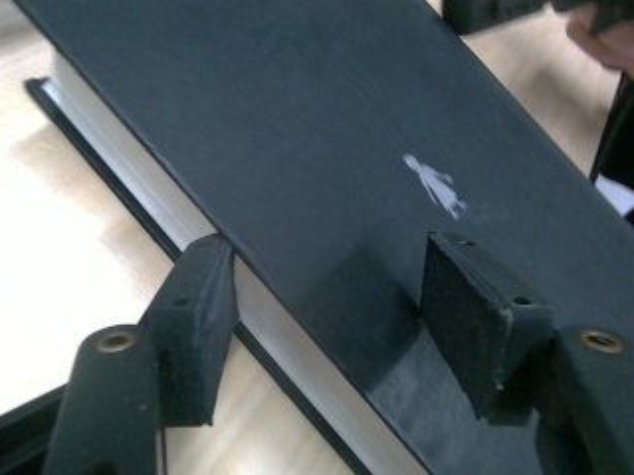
the spot at (212, 238)/the spot at (522, 321) farther from lens: spot at (212, 238)
the spot at (105, 266)/the spot at (502, 62) farther from lens: spot at (502, 62)
the spot at (280, 204)/the spot at (494, 109) farther from lens: spot at (494, 109)
